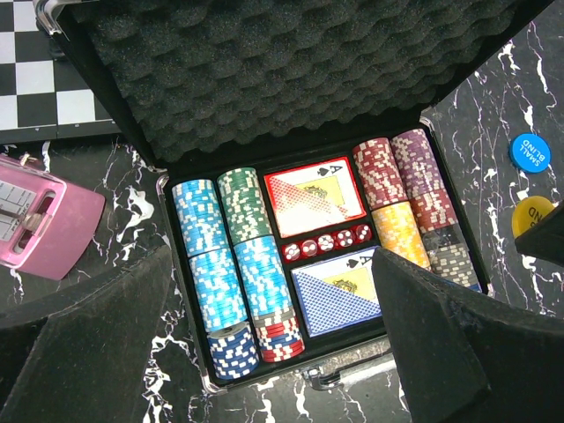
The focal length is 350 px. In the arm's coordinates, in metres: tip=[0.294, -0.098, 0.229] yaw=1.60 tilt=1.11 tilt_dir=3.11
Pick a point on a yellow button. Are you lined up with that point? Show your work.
Yellow button: at (522, 219)
Going straight down, the gripper lands at: (247, 277)
Gap right in the picture ~ 0.233 m
Gap up in the picture ~ 0.048 m
Picture right, in the arm's axes = (cos(yaw), sin(yaw)) = (cos(1.60), sin(1.60)) = (-0.029, 1.000)
Picture up, in the arm's axes = (-sin(yaw), cos(yaw)) = (-1.000, -0.029)
Move = gap right * picture right + gap up * picture up = 0.233 * (-0.029, 1.000) + 0.048 * (-1.000, -0.029) = (-0.055, 0.232) m
New position = tip + move = (0.294, -0.098) + (-0.055, 0.232) = (0.239, 0.134) m
Length of the move = sqrt((-0.055)**2 + 0.232**2) = 0.238 m
Lined up (within 0.02 m)? 0.238 >= 0.02, so no
